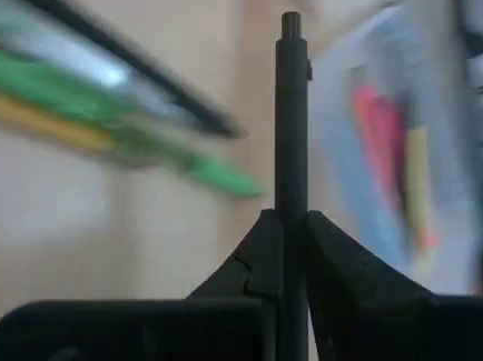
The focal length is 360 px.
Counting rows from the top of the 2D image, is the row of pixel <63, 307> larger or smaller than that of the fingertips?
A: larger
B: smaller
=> A
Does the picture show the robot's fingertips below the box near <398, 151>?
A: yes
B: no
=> A
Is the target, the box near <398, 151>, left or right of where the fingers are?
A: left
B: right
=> B
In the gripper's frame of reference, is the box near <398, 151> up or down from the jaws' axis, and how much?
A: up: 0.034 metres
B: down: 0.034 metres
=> B
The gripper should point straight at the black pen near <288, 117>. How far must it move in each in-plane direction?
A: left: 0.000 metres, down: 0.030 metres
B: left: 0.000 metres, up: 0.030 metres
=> B
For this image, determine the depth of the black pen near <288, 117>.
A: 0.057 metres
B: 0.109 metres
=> B
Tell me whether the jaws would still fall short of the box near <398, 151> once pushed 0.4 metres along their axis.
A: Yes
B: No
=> B
